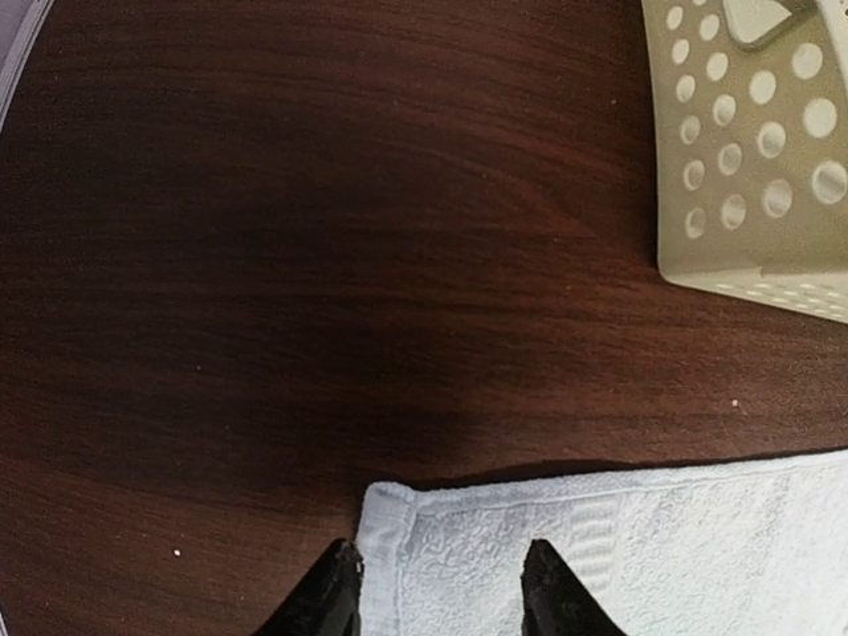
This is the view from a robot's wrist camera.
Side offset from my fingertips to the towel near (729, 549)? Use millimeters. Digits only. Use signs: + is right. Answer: 121
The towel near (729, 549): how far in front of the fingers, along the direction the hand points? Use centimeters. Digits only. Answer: 3
